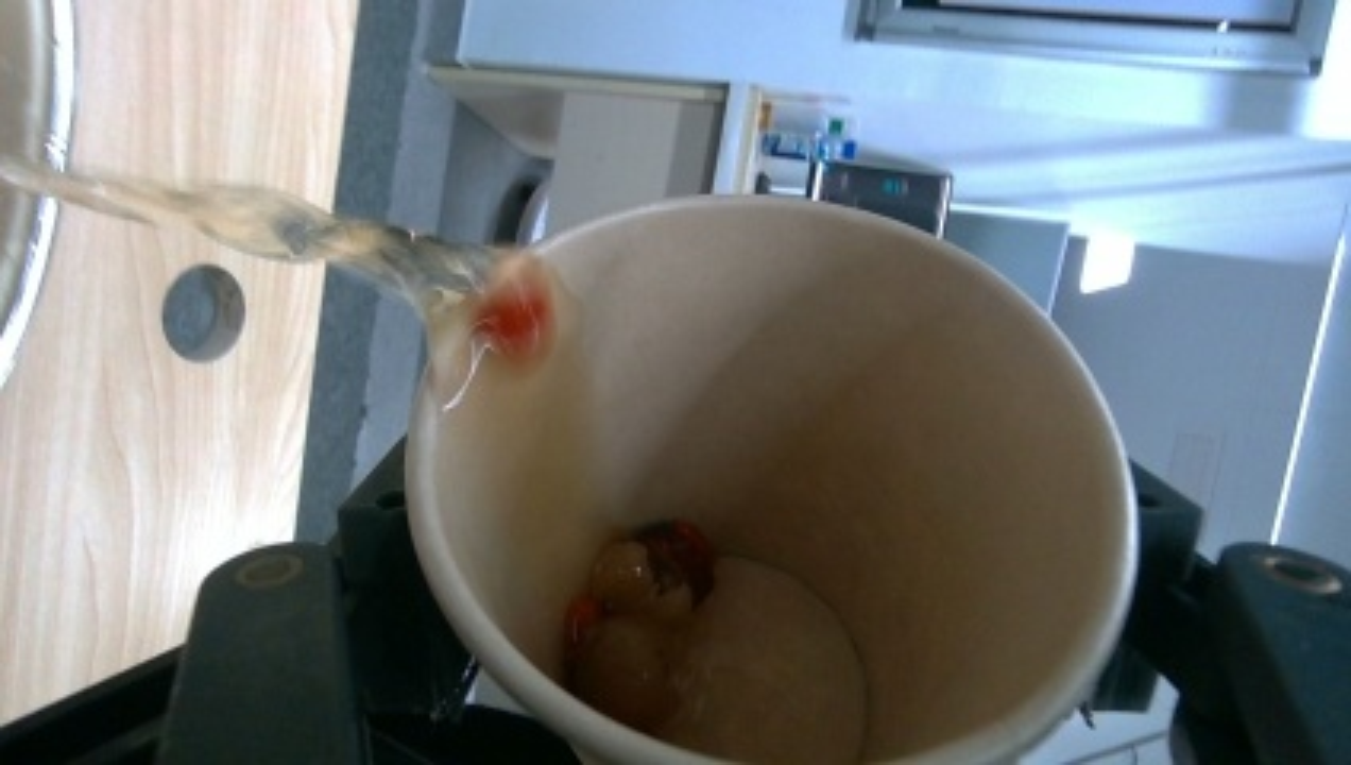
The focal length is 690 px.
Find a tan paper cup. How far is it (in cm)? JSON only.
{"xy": [807, 390], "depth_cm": 12.0}
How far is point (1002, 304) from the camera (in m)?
0.09
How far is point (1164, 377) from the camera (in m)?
2.11
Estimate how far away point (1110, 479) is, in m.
0.07
